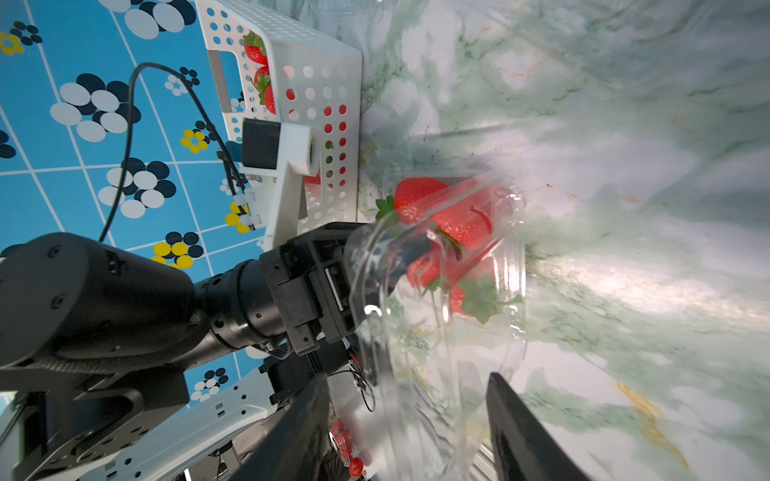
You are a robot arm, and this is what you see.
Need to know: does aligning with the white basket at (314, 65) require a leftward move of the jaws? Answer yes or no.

Yes

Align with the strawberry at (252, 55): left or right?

left

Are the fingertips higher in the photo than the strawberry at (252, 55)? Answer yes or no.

No

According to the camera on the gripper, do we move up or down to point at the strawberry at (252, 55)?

up

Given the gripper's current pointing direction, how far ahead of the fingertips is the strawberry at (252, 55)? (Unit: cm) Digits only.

36.9

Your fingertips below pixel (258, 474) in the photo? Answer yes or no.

No

